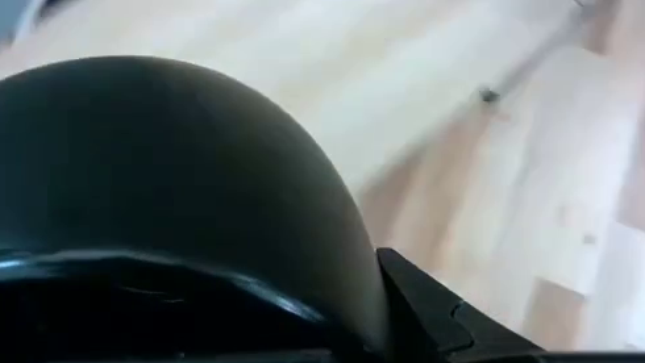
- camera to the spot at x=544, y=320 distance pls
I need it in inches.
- 13 inches
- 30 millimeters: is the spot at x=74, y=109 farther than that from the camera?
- Yes
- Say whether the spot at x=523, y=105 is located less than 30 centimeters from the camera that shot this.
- No
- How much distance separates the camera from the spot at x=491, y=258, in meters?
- 0.35 meters
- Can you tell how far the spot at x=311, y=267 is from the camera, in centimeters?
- 6 centimeters
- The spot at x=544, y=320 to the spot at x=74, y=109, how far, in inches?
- 15 inches
